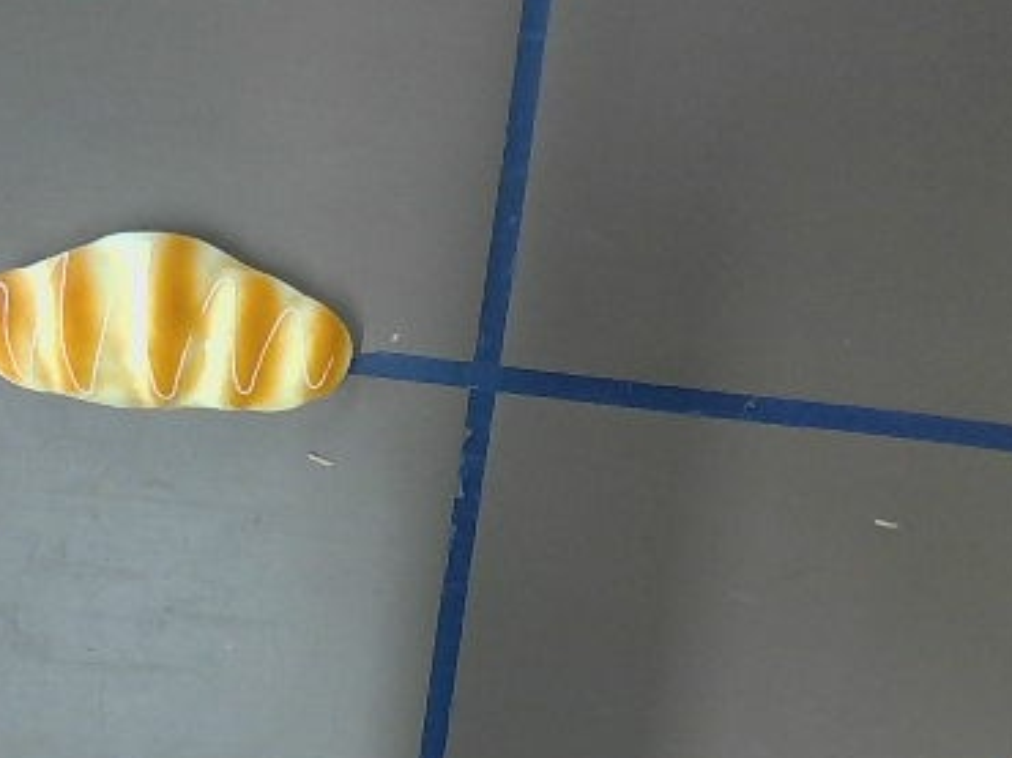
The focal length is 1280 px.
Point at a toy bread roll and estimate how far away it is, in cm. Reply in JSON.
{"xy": [160, 329], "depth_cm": 44.0}
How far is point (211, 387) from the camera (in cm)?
45.0
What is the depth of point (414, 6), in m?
0.45
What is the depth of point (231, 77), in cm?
45.5
